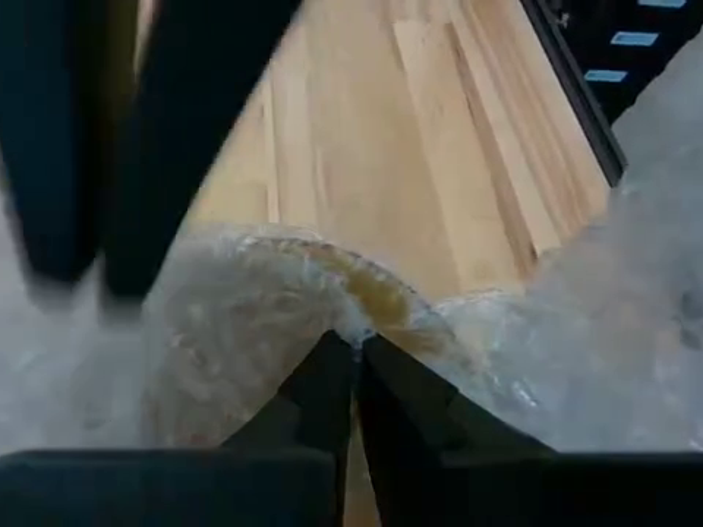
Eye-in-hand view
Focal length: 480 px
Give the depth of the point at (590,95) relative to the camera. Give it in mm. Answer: Roughly 356 millimetres from the viewpoint.
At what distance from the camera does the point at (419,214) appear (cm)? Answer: 27.1 centimetres from the camera.
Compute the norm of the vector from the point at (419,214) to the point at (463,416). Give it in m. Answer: ~0.211 metres
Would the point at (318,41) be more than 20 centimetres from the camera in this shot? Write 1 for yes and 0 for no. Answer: 1
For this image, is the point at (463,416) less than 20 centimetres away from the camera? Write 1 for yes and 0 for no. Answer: 1
